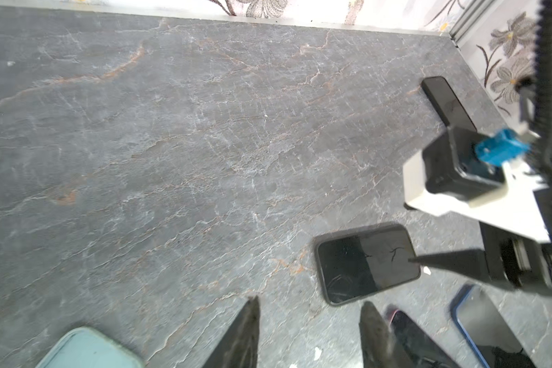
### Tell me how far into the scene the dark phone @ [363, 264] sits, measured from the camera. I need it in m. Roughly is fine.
0.30

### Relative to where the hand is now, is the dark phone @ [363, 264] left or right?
right

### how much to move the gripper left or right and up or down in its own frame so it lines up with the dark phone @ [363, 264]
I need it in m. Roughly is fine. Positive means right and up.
[0.07, -0.14]

